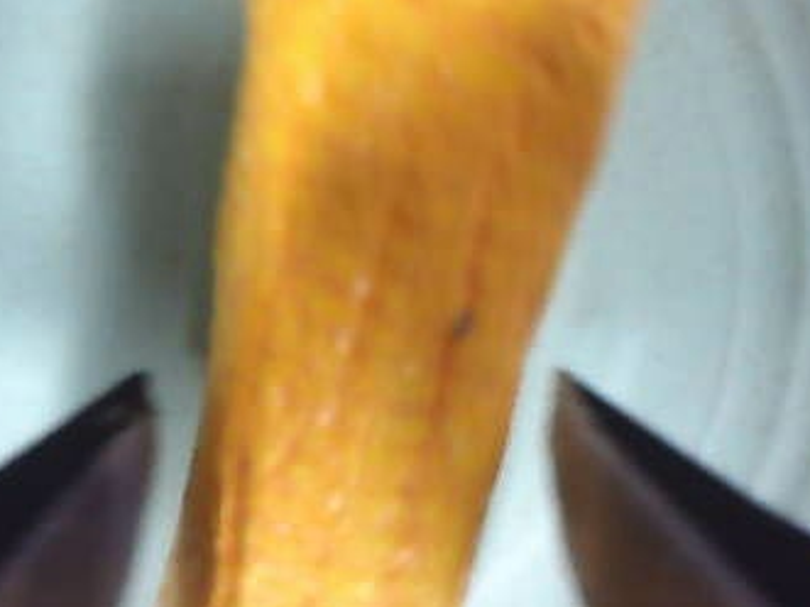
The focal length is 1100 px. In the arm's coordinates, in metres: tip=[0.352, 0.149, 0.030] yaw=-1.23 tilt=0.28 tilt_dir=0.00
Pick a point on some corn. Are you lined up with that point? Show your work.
Corn: at (409, 292)
Spot straight below the gripper: (353, 400)
Gap right in the image ≈ 0.003 m
Gap up in the image ≈ 0.018 m
Image right, in the arm's axes = (cos(yaw), sin(yaw)) = (cos(-1.23), sin(-1.23)) = (0.334, -0.942)
Image up, in the arm's axes = (-sin(yaw), cos(yaw)) = (0.942, 0.334)
Move = gap right · image right + gap up · image up = 0.003 · (0.334, -0.942) + 0.018 · (0.942, 0.334) = (0.018, 0.003) m
New position = tip + move = (0.352, 0.149) + (0.018, 0.003) = (0.370, 0.152) m
Length of the move = √(0.018² + 0.003²) = 0.018 m
Lined up (within 0.02 m)? 0.018 < 0.02, so yes
